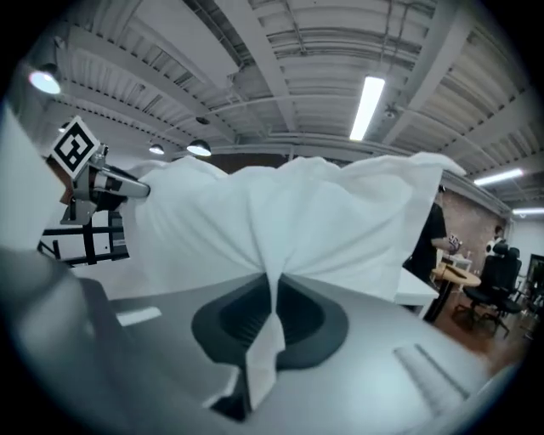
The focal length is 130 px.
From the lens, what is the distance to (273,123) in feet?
8.768

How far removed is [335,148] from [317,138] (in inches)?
21.16

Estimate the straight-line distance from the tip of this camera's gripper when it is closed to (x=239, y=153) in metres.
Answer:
4.015

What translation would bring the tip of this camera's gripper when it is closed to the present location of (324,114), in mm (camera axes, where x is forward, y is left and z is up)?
(1917, -982, 1933)

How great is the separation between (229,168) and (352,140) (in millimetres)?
3248

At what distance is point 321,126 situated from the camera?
94.33 inches

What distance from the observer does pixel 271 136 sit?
2778 millimetres

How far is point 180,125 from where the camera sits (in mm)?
2768

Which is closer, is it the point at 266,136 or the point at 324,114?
the point at 324,114

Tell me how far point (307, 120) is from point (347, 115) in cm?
82.3

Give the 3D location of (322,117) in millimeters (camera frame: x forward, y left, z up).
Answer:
(2133, -977, 1882)

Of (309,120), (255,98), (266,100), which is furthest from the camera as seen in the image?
(309,120)

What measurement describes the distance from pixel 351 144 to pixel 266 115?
1.886m

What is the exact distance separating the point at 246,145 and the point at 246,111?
1.270m

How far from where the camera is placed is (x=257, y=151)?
3.291 m

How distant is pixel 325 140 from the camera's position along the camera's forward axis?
2336 millimetres

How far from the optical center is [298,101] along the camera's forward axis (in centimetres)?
187.1

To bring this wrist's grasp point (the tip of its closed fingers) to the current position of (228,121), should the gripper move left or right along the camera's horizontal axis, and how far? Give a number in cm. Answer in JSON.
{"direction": "left", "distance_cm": 117.0}

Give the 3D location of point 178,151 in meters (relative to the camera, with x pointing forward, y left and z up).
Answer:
(4.875, 4.433, 2.817)

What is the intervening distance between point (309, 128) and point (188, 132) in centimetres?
400.3

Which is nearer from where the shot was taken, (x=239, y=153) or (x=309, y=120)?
(x=309, y=120)

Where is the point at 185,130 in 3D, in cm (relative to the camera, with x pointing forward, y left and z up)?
(337.2, 294.9, 273.3)

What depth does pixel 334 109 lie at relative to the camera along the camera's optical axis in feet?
5.973

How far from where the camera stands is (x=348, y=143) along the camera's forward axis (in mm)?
2177

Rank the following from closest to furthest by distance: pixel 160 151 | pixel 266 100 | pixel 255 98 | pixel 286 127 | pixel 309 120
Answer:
pixel 266 100
pixel 255 98
pixel 309 120
pixel 286 127
pixel 160 151

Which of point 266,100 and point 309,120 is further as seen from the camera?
point 309,120
